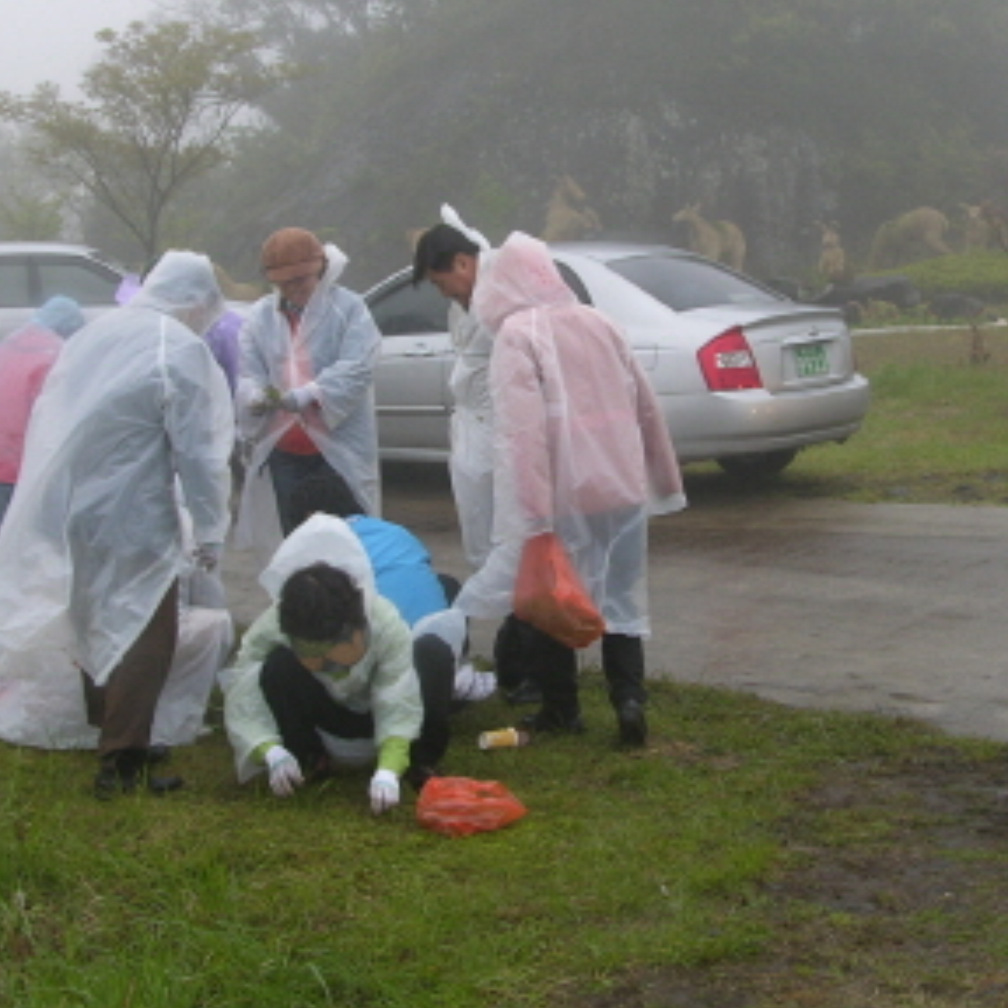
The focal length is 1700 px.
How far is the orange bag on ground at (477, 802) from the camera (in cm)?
445.7
